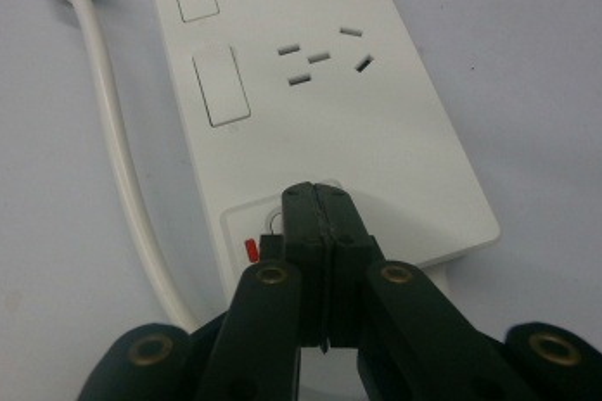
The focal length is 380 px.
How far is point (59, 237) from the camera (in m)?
0.139
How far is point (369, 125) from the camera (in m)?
0.121
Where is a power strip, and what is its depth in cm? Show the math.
Pixel: (308, 102)
Endpoints: (191, 150), (435, 91)
Size in the image = sqrt((435 - 191)^2 + (150 - 91)^2) = 251 px
True size ≈ 8.2 cm
Depth = focal length * true size / size in the image = 380 * 8.2 / 251 = 12.4 cm
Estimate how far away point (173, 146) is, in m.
0.148
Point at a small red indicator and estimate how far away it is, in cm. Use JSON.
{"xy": [251, 246], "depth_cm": 10.8}
